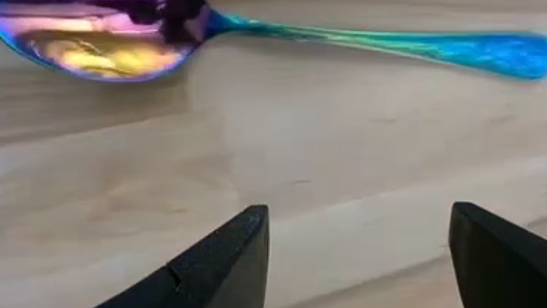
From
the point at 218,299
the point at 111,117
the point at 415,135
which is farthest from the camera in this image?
the point at 415,135

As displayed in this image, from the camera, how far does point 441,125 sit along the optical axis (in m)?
0.169

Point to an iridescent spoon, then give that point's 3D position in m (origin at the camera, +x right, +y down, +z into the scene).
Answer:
(107, 12), at (-0.040, -0.035, 0.121)

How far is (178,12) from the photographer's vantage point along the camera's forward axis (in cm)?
12.9

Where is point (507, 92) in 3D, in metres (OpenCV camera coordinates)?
(0.087, -0.023, 0.169)

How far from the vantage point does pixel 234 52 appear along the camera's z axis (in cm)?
14.8

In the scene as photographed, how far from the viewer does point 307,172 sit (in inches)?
6.53

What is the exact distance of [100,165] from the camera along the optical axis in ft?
0.500

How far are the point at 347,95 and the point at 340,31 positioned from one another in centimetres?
2.1

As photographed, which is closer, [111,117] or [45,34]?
[45,34]

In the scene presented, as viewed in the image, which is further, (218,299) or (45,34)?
(45,34)

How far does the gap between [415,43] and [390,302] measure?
4.09 inches

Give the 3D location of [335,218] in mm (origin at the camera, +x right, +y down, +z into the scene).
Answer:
(23, 23, 174)

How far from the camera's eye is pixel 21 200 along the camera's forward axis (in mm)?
152

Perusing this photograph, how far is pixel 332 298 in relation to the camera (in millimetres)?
186

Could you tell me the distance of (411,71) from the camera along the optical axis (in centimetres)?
16.0

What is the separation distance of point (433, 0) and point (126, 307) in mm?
133

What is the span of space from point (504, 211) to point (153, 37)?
0.149 m
